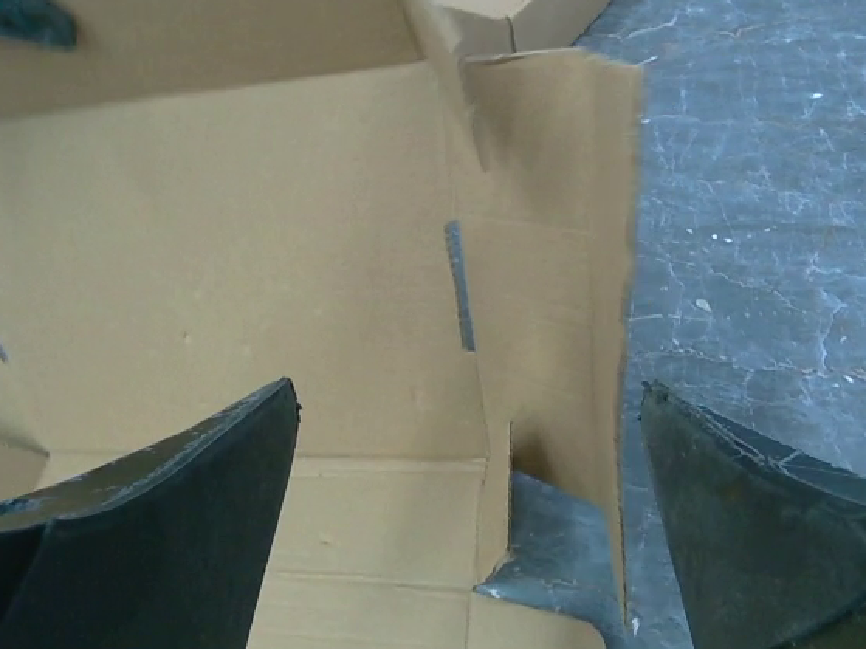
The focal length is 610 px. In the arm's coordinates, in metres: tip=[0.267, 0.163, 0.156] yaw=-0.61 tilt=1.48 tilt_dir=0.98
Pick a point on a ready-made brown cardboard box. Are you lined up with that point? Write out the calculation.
Ready-made brown cardboard box: pixel (220, 189)
Going straight down, the gripper lands at: (528, 544)
Gap right in the picture ≈ -0.109 m
Gap up in the picture ≈ 0.118 m
Picture right, in the arm's axes = (cos(yaw), sin(yaw)) = (cos(-0.61), sin(-0.61)) = (0.820, -0.573)
Picture up, in the arm's axes = (-sin(yaw), cos(yaw)) = (0.573, 0.820)
Move = gap right × picture right + gap up × picture up = -0.109 × (0.820, -0.573) + 0.118 × (0.573, 0.820) = (-0.022, 0.159) m
Goal = tip + move = (0.267, 0.163) + (-0.022, 0.159) = (0.245, 0.322) m
Distance to move = √((-0.022)² + 0.159²) = 0.161 m
Lined up (within 0.02 m)? 0.161 ≥ 0.02, so no
